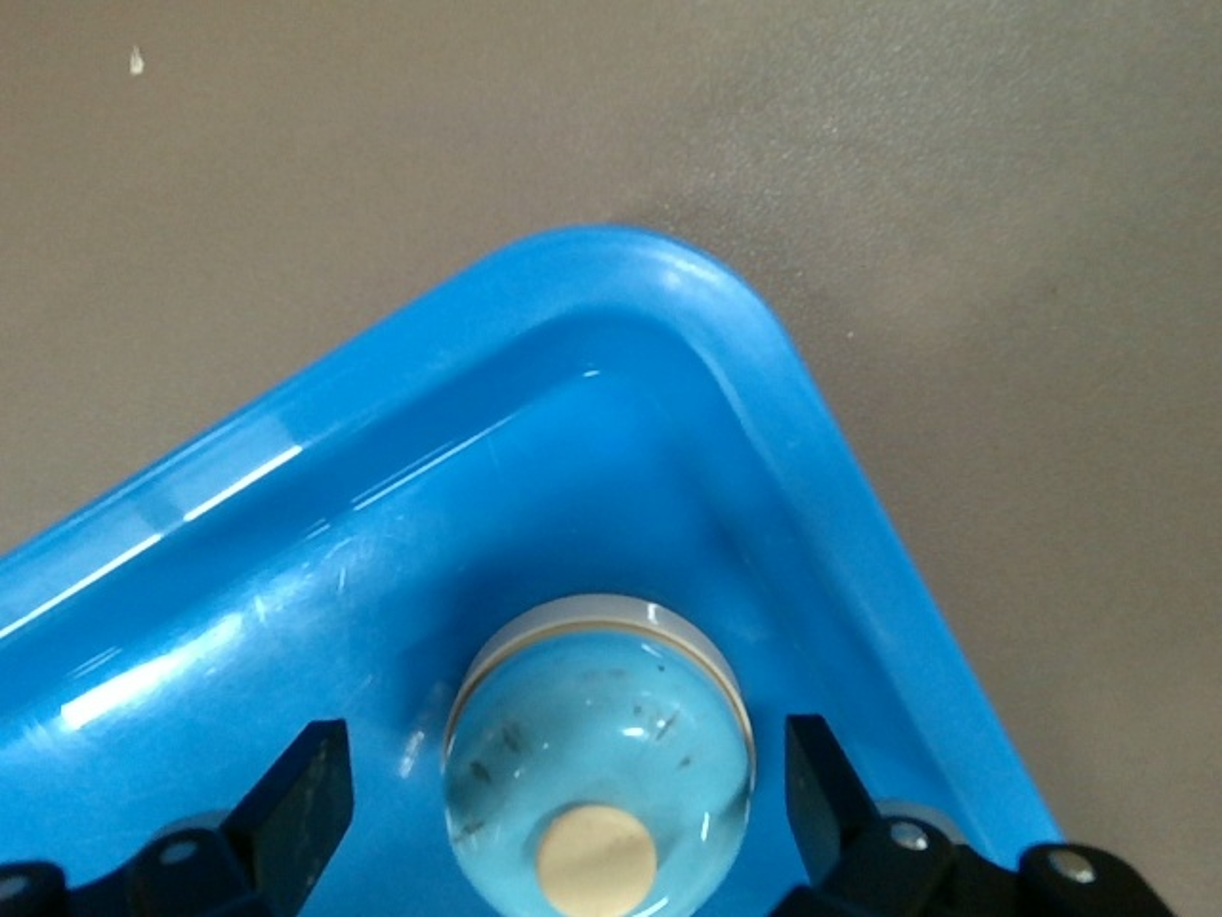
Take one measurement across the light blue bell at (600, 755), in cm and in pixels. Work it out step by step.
Physical span: about 5.8 cm
Opposite edges: (443, 755), (755, 755)
Span in pixels = 755 - 443 = 312 px
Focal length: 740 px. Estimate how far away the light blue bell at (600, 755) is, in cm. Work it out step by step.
Distance from the camera = focal length * physical span / span in pixels = 740 * 5.8 / 312 = 13.8 cm
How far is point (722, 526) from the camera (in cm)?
15.6
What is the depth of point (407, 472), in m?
0.15
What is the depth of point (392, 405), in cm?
12.3
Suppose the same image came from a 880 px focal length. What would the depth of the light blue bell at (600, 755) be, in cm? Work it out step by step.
Distance from the camera = focal length * physical span / span in pixels = 880 * 5.8 / 312 = 16.4 cm
